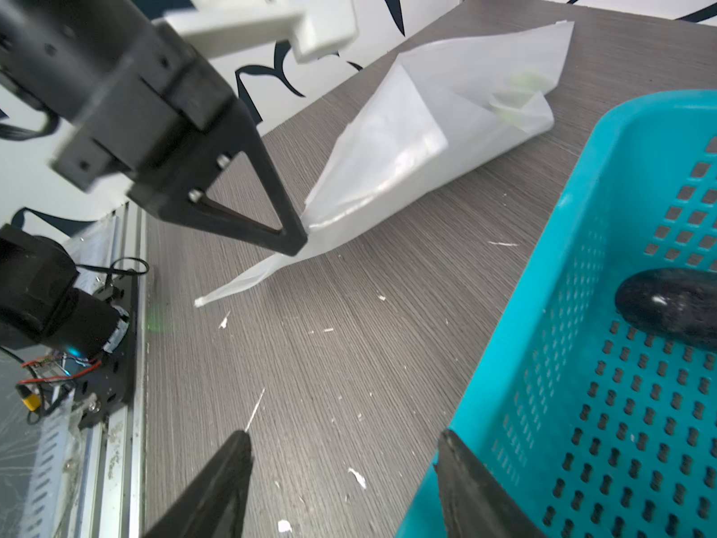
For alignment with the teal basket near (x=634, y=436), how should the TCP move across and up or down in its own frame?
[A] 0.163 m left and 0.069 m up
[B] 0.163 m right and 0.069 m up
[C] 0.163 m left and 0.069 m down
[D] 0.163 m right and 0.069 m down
[D] 0.163 m right and 0.069 m down
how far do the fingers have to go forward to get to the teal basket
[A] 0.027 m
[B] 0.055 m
[B] 0.055 m
